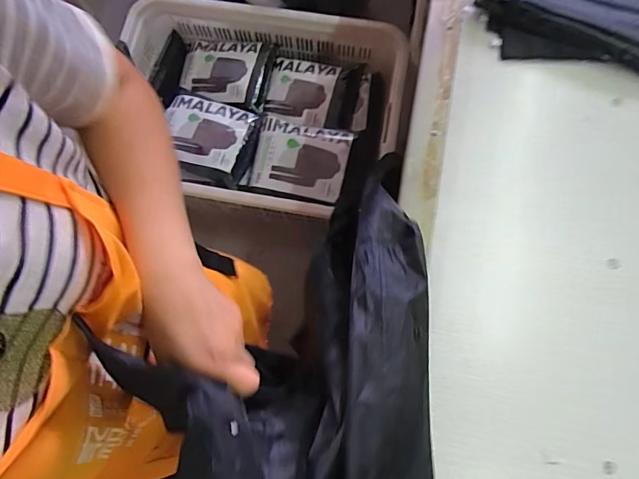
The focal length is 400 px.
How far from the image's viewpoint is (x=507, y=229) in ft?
1.782

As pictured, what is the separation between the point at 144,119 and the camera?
35.2 centimetres

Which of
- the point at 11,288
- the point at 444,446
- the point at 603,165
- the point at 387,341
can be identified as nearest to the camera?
the point at 11,288

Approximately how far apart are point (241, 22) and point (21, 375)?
3.856 ft

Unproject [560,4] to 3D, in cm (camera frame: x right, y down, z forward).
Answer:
(35.6, -34.8, 59.6)

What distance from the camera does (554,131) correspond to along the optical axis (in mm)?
577

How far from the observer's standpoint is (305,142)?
3.559 ft

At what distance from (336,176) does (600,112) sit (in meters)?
0.605

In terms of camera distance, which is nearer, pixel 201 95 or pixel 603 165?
pixel 603 165

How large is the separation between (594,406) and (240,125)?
39.83 inches

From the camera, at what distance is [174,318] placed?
1.050 feet

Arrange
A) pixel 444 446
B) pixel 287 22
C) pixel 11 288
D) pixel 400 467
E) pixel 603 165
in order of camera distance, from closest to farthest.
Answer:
pixel 11 288, pixel 400 467, pixel 444 446, pixel 603 165, pixel 287 22

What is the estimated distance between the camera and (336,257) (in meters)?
0.642

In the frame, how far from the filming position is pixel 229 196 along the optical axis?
101.0 cm

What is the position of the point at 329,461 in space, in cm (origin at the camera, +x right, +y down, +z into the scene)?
(0.9, 19.6, 35.4)

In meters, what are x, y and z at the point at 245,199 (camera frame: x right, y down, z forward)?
(-0.186, -0.099, 1.007)

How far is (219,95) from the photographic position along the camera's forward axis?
117.2 centimetres

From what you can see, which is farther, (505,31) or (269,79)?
(269,79)

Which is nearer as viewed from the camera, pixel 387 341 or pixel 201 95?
pixel 387 341

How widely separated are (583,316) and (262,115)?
927mm

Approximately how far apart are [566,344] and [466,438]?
17.2cm

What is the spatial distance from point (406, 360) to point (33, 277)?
0.335 m

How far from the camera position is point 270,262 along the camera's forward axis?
1295mm
